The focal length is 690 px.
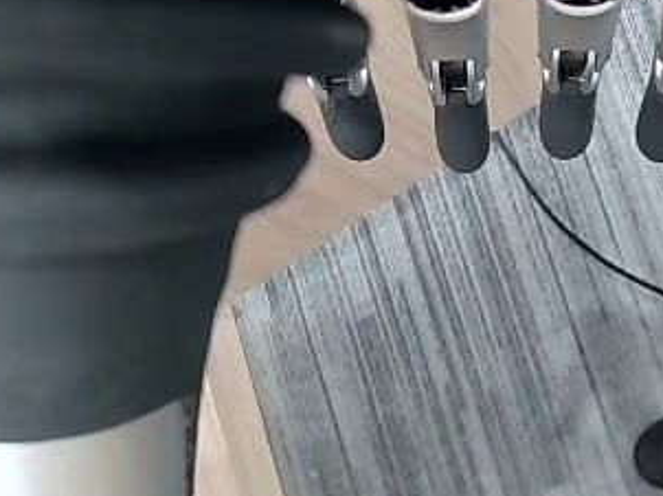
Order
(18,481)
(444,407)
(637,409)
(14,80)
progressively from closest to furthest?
(14,80)
(18,481)
(637,409)
(444,407)

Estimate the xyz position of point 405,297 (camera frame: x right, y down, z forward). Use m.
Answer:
(0.073, 0.050, 0.693)

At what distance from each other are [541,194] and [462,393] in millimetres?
208

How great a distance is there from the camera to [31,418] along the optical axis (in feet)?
0.224

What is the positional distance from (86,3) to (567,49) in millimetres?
125

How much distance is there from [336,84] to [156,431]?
0.314 feet

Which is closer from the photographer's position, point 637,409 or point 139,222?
point 139,222

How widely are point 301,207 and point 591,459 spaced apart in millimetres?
347

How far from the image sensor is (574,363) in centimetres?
61.6

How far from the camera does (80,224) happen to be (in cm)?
5.7

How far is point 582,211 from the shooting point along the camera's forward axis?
0.628m

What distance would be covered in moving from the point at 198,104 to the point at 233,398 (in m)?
0.683

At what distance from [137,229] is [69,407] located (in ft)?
0.067

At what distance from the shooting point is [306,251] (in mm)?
705

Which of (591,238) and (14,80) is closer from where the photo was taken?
(14,80)

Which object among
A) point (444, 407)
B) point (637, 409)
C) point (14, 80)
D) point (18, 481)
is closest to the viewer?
point (14, 80)

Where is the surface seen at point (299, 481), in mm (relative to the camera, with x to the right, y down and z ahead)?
(-34, 245, 721)

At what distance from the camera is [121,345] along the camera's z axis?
2.67 inches

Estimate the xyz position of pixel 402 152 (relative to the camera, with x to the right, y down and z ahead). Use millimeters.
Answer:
(59, -79, 579)

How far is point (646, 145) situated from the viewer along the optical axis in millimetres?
174

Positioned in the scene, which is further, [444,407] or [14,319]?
[444,407]

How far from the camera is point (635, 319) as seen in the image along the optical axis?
0.597 m

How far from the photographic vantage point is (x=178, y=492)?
8.6 cm
